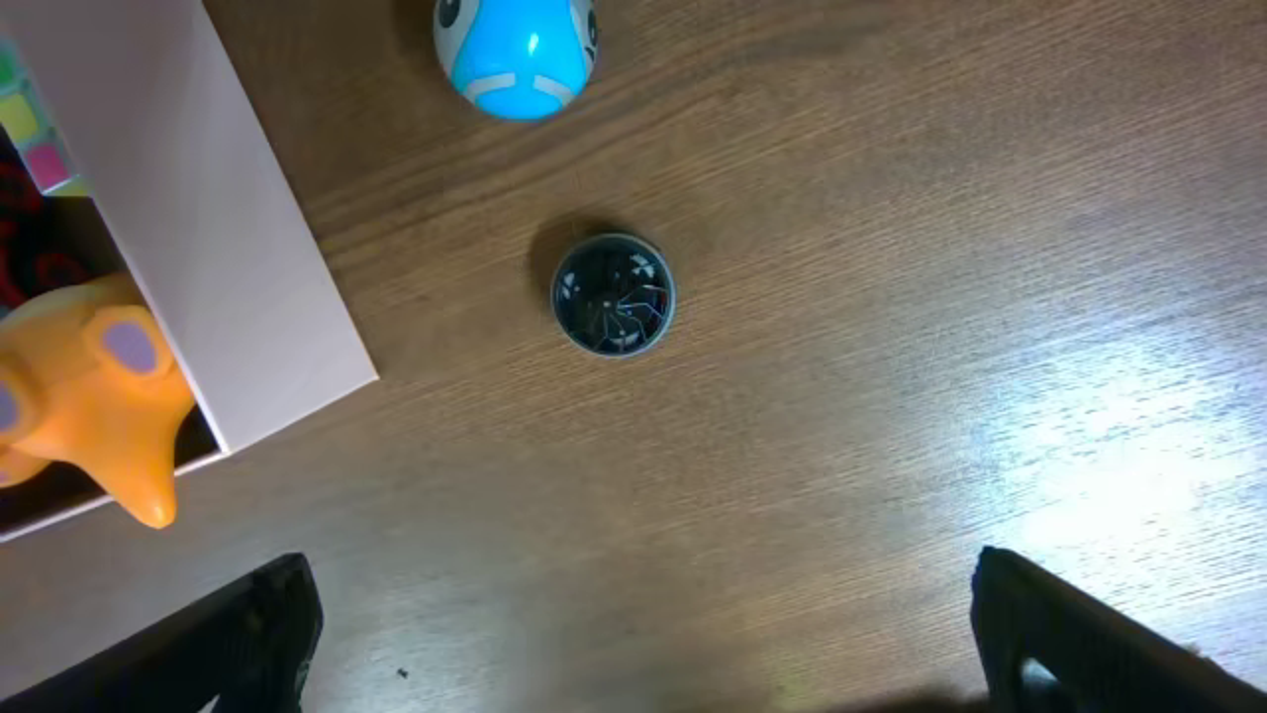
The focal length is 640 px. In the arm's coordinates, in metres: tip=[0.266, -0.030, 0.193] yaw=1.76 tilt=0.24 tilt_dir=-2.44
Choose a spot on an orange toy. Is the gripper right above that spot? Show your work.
Orange toy: at (90, 387)
Spot straight below the gripper: (684, 335)
Gap right in the image: about -0.208 m
Gap up in the image: about -0.006 m
Image right, in the arm's axes = (cos(yaw), sin(yaw)) = (cos(1.76), sin(1.76)) = (-0.188, 0.982)
Image up, in the arm's axes = (-sin(yaw), cos(yaw)) = (-0.982, -0.188)
Move = gap right * image right + gap up * image up = -0.208 * (-0.188, 0.982) + (-0.006) * (-0.982, -0.188) = (0.045, -0.203) m
Target = tip + move = (0.266, -0.030) + (0.045, -0.203) = (0.311, -0.233) m
Length of the move = sqrt(0.045^2 + (-0.203)^2) = 0.208 m
Lined up (within 0.02 m)? 0.208 >= 0.02, so no
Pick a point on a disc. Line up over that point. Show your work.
Disc: at (612, 294)
Spot straight below the gripper: (684, 335)
Gap right in the image: about -0.028 m
Gap up in the image: about 0.022 m
Image right, in the arm's axes = (cos(yaw), sin(yaw)) = (cos(1.76), sin(1.76)) = (-0.188, 0.982)
Image up, in the arm's axes = (-sin(yaw), cos(yaw)) = (-0.982, -0.188)
Move = gap right * image right + gap up * image up = -0.028 * (-0.188, 0.982) + 0.022 * (-0.982, -0.188) = (-0.016, -0.032) m
Target = tip + move = (0.266, -0.030) + (-0.016, -0.032) = (0.250, -0.062) m
Length of the move = sqrt((-0.016)^2 + (-0.032)^2) = 0.036 m
Lined up before moving (within 0.02 m)? 0.036 >= 0.02, so no
